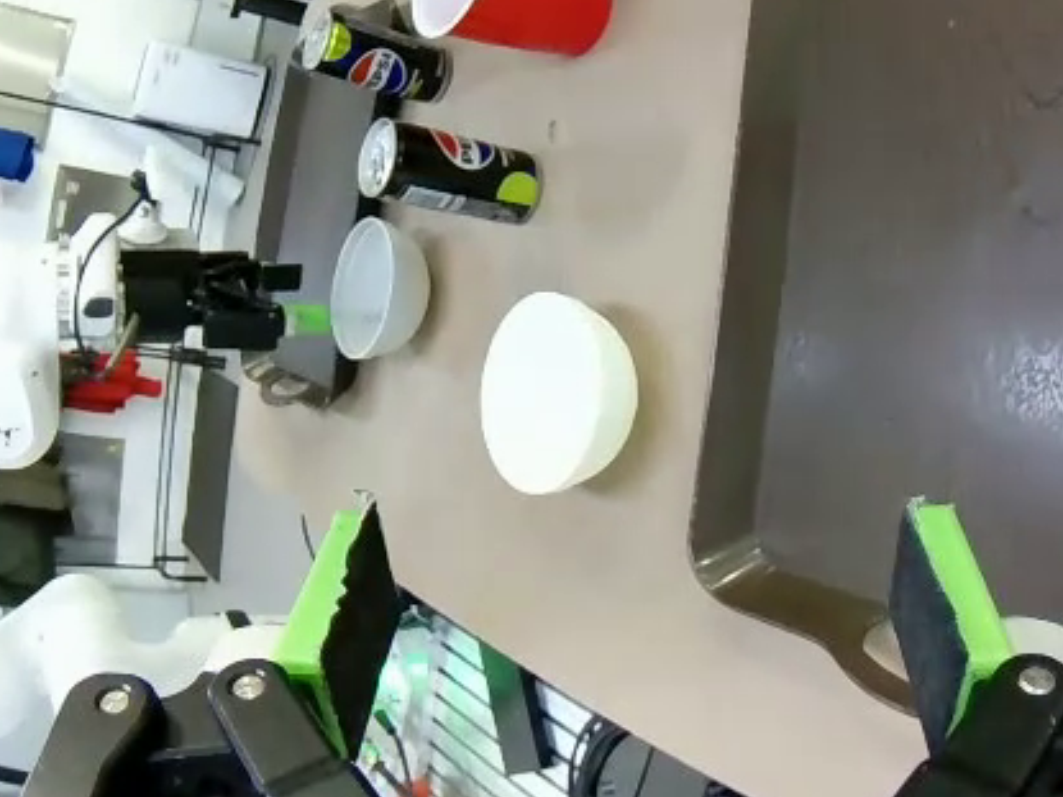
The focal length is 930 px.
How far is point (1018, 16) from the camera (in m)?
0.368
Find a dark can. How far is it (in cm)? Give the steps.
Pixel: (426, 167)
Edges: (363, 154), (538, 192)
Apparent span = √((538 - 363)² + (192 - 154)²) = 179 px
Real span ≈ 12.0 cm
Distance from the camera = focal length · real span / apparent span = 930 · 12.0 / 179 = 62.3 cm
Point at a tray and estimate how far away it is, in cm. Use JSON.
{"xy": [1041, 249], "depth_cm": 34.8}
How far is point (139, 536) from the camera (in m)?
4.576
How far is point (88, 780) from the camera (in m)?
0.072
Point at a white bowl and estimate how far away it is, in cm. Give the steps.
Pixel: (380, 280)
Edges: (380, 221), (380, 354)
Apparent span = 354 - 221 = 133 px
Real span ≈ 10.4 cm
Distance from the camera = focal length · real span / apparent span = 930 · 10.4 / 133 = 72.7 cm
